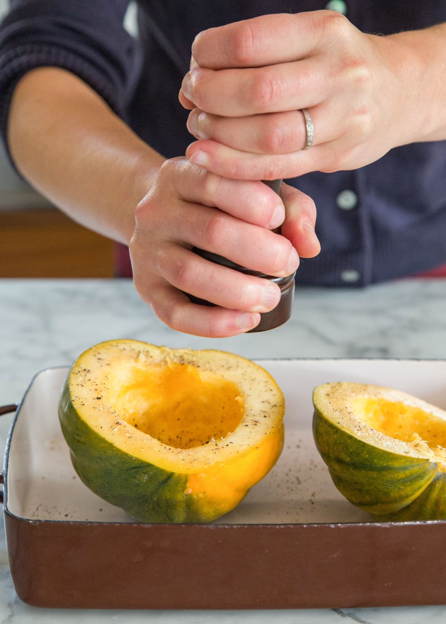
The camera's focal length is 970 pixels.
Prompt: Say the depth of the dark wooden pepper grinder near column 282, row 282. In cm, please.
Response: Around 53.2 cm.

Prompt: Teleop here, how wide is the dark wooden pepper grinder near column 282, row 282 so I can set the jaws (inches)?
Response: Around 2.3 in.

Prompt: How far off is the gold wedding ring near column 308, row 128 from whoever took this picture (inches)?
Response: Around 19.0 in.

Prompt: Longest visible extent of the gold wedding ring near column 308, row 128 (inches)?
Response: Around 0.8 in.

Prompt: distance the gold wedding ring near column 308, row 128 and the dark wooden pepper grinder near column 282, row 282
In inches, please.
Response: Around 3.5 in.

